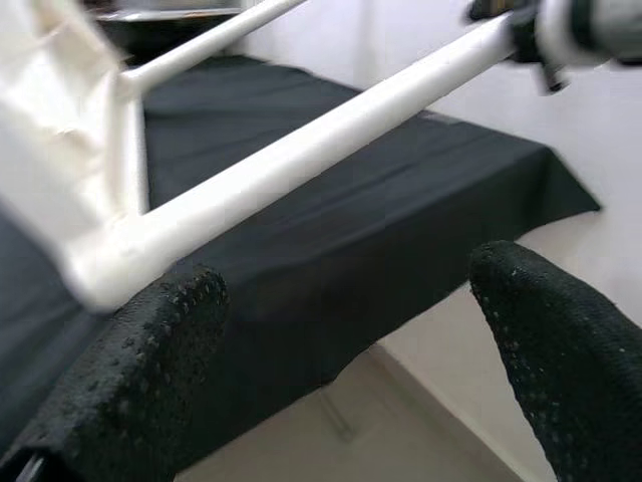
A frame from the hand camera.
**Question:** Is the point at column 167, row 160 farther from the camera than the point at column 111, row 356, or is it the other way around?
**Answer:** The point at column 167, row 160

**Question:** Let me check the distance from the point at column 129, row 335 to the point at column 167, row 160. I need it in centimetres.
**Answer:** Around 46.0 cm

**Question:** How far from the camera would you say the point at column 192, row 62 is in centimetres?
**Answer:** Around 67.2 cm

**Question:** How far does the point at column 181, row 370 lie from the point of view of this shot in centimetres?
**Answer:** Around 7.4 cm

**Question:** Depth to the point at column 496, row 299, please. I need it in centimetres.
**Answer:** Around 9.0 cm

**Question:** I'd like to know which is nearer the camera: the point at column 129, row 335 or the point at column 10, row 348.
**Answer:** The point at column 129, row 335

